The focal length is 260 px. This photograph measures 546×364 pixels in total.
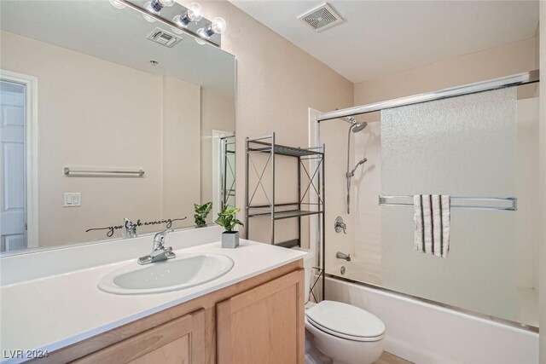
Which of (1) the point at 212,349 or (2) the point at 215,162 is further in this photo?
(2) the point at 215,162

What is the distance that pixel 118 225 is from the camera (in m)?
1.17

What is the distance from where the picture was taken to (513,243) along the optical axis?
160 centimetres

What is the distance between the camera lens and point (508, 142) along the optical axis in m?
1.59

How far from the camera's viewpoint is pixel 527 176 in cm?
206

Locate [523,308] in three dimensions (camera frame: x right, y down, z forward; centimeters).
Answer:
(163, 82, 167)

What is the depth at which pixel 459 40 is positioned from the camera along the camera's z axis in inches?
81.5

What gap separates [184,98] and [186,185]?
1.57 feet

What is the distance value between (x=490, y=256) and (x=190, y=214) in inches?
75.6

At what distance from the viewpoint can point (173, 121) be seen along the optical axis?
1.36 m

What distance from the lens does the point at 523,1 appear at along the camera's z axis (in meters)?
1.63

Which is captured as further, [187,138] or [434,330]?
[434,330]

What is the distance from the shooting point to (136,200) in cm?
123

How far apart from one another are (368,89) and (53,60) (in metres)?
2.76

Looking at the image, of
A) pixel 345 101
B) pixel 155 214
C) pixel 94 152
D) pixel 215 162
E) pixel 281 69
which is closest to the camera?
pixel 94 152

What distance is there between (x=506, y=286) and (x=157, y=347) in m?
2.03

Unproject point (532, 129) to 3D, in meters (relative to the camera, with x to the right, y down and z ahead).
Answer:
(2.03, -0.41, 2.02)

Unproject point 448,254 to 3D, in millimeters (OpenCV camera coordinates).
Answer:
(1217, 503, 1786)

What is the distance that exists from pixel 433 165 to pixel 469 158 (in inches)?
8.2

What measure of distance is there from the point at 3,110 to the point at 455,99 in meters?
2.33

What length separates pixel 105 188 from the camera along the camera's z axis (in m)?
1.13

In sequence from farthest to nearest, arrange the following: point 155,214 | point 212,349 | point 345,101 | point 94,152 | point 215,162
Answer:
1. point 345,101
2. point 215,162
3. point 155,214
4. point 94,152
5. point 212,349

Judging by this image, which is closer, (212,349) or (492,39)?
(212,349)
